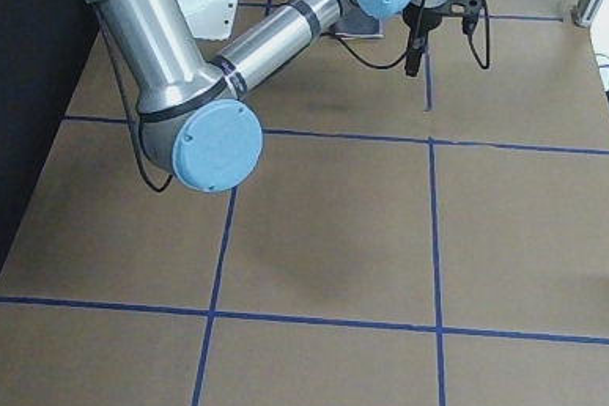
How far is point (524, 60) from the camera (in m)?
1.377
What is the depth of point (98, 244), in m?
1.097
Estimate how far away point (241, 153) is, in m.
0.717
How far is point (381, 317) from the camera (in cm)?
101.6
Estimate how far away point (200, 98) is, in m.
0.677
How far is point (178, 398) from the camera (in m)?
0.943
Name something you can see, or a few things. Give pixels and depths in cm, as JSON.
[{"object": "pink towel with white edge", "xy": [353, 14], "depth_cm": 97.1}]
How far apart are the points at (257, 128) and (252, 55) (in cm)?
20.1
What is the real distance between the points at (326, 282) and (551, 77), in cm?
72.4
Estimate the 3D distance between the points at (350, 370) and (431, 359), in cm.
13.9
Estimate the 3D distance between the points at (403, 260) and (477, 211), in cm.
18.4
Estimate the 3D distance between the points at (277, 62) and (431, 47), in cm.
59.9
